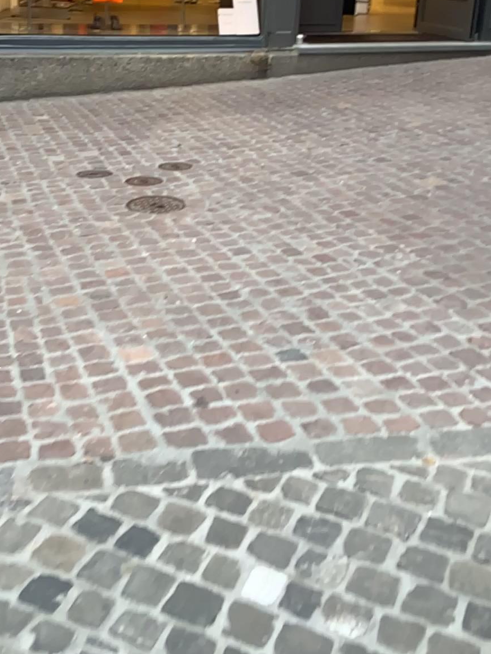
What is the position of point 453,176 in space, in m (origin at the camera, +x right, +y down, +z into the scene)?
(1.09, -0.79, 4.67)

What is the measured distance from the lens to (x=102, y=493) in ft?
7.06

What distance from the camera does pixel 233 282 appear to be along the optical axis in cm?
336

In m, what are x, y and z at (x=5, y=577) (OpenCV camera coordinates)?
(-0.50, 0.52, 1.89)

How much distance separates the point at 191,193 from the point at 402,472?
2472 mm

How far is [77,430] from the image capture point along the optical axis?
7.88ft

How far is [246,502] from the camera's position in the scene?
7.02 feet

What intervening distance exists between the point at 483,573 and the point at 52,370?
4.47 feet

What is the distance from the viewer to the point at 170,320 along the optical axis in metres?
3.05

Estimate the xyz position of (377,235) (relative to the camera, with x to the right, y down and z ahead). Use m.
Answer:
(0.57, -0.39, 3.84)

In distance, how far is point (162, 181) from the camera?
183 inches

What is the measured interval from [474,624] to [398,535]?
0.27 meters

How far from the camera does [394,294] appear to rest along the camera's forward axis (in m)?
3.26

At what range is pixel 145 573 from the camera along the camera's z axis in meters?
1.92

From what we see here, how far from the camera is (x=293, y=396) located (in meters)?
2.59
